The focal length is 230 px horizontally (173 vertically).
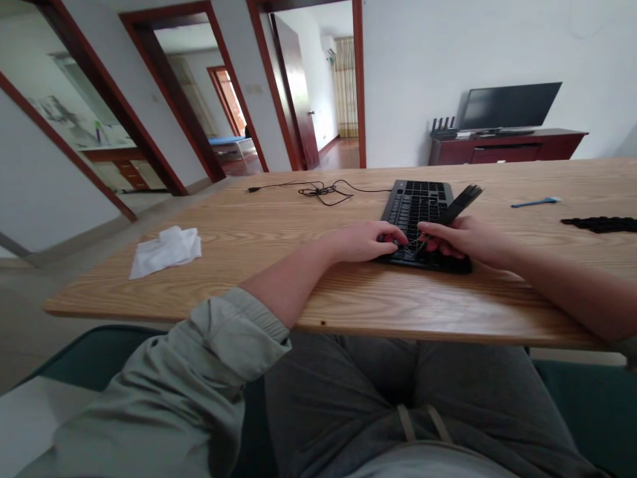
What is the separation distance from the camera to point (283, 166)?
2659 mm

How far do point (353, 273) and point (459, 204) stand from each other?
0.195m

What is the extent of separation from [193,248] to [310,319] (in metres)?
0.296

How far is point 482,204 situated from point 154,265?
0.661m

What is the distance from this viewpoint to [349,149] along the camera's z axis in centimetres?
560.0

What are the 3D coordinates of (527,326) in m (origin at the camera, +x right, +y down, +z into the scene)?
(0.224, 0.124, 0.234)

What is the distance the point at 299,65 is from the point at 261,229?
3054 millimetres

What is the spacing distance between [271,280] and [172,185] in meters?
3.084

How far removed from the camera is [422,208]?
1.510ft

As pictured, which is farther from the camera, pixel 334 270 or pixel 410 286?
pixel 334 270

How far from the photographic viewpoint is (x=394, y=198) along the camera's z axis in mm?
507

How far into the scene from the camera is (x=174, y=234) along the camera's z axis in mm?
496

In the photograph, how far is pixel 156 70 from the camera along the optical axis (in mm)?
2122

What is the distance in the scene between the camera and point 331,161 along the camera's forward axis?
15.908 feet

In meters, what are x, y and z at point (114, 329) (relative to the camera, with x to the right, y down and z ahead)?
(-0.595, 0.347, 0.757)

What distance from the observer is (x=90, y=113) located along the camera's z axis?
8.731 feet

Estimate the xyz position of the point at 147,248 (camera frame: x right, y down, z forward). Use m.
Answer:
(-0.327, 0.023, 0.477)

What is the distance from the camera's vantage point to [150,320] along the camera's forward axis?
335mm

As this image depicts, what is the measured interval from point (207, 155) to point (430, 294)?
3.363 meters
